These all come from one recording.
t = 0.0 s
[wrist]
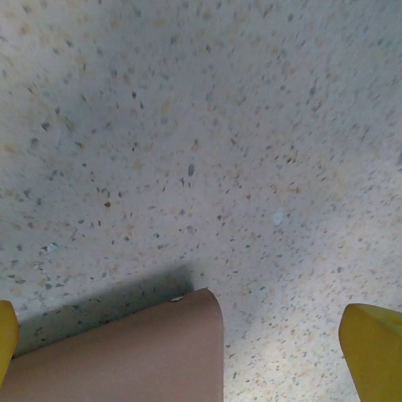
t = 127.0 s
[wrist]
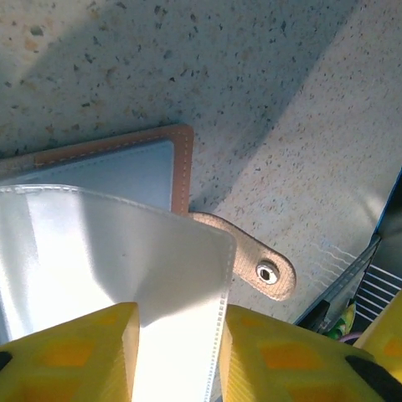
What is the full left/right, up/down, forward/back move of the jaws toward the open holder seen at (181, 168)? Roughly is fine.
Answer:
0 cm right, 3 cm up and 5 cm forward.
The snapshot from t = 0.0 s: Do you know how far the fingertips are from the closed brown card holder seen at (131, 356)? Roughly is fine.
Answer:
5 cm.
